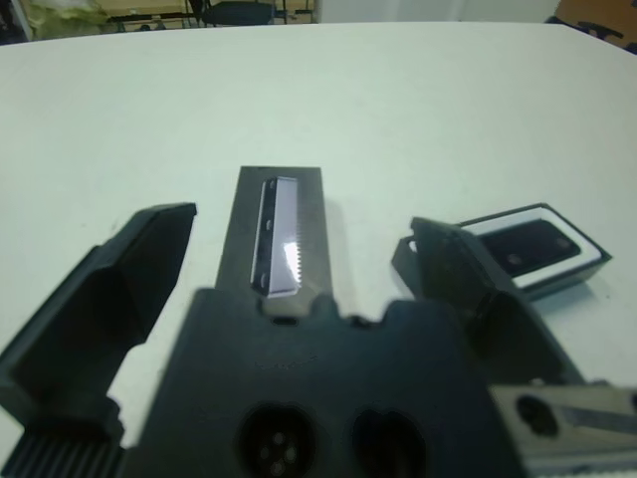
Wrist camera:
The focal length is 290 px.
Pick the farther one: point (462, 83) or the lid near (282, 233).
Point (462, 83)
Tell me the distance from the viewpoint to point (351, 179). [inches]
About 9.0 in
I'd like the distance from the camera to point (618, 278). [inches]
About 6.7 in
